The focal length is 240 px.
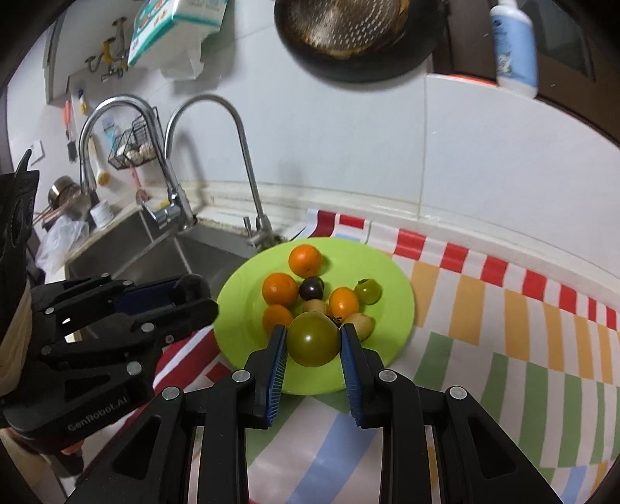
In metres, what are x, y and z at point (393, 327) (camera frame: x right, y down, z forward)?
(0.077, 0.058, 0.218)

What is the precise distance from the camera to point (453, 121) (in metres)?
0.212

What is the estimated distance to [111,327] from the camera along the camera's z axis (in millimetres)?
79

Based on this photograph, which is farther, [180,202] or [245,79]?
[180,202]

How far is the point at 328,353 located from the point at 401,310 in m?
0.142

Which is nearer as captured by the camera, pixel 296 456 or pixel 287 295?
pixel 296 456

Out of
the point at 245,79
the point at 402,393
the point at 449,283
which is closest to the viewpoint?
the point at 402,393

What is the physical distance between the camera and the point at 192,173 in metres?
0.544

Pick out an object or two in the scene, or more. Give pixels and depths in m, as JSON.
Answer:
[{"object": "lime green plate", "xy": [391, 279], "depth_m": 0.265}, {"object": "striped cloth", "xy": [484, 328], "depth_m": 0.211}, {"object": "steel sink", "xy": [155, 247], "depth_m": 0.473}, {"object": "small dark fruit", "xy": [312, 287], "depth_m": 0.256}, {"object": "green tomato", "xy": [312, 339], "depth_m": 0.111}]

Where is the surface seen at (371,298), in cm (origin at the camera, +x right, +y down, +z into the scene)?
(6.1, 3.3, 24.6)

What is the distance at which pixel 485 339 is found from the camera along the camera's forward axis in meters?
0.201

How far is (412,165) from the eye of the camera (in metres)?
0.280

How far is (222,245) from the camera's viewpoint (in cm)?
42.7

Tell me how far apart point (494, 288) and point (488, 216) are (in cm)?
9.8

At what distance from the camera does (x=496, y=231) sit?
0.849 ft

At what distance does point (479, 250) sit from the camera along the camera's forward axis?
27.6cm

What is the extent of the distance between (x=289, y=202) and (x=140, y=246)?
41.2 cm

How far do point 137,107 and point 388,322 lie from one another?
23.17 inches
